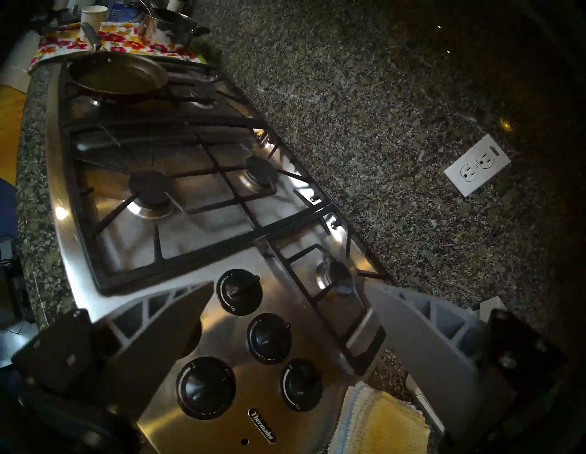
Now determine: point [269, 391] or the frying pan at pixel [117, 74], which is farther from the camera? Reply in plain English. -> The frying pan at pixel [117, 74] is farther.
Now determine: point [284, 119] or point [503, 156], which is farther from the camera? Reply in plain English. -> Point [284, 119] is farther.
Now determine: the black knobs at pixel [253, 333] or point [356, 272], which is farther from the camera? Reply in plain English. -> Point [356, 272] is farther.
Now determine: point [239, 20] or point [316, 414], which is farther from the camera? Reply in plain English. -> Point [239, 20] is farther.
depth of point [231, 284]
Reply in plain English. -> Around 0.31 metres.
